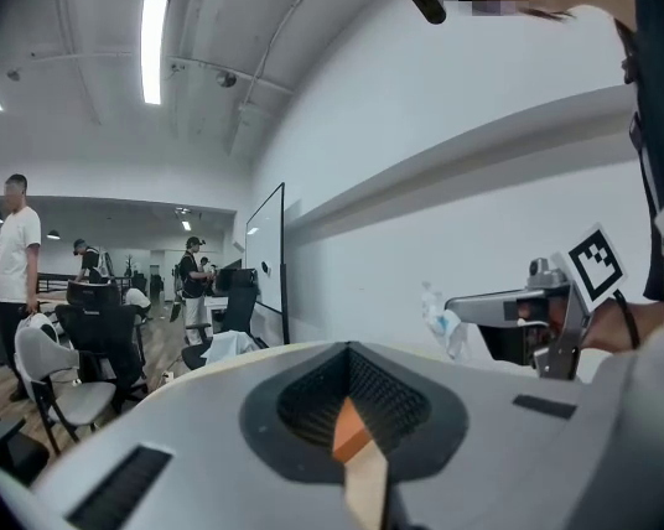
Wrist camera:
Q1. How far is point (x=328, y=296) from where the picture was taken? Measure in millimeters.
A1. 1281

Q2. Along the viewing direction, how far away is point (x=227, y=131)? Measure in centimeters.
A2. 235.2

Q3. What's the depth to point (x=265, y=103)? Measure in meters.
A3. 1.752

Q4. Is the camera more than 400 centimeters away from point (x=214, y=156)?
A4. No.

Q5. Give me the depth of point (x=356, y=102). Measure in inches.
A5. 32.1

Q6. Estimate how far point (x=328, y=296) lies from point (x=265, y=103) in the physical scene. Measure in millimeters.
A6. 2352

